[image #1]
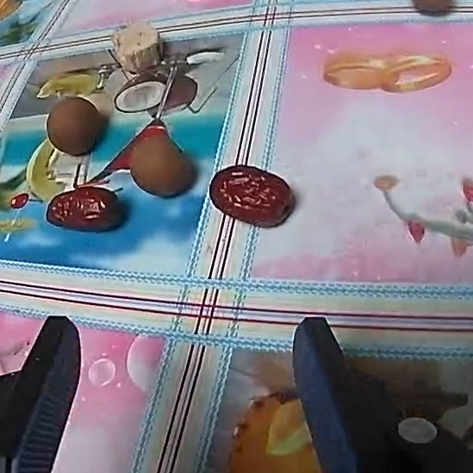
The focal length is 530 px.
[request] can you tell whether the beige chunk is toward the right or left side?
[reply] Left
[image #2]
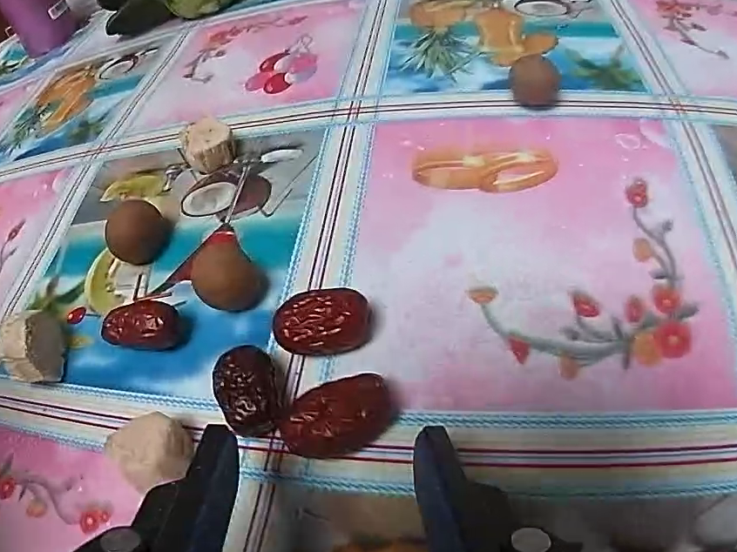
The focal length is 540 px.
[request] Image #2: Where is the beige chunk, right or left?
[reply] Left
